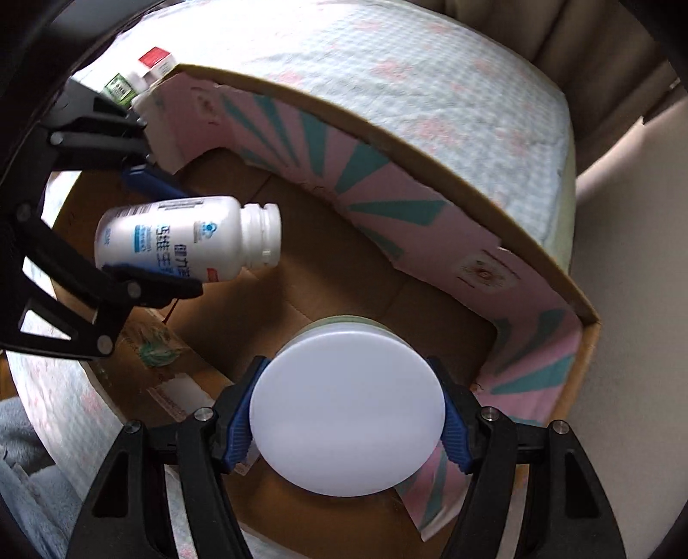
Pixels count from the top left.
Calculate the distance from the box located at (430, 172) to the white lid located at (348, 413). 96 mm
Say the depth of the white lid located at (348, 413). 81 mm
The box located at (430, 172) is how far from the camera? 96 mm
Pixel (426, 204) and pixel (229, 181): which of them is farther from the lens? pixel (229, 181)
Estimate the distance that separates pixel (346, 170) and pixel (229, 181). 121 mm
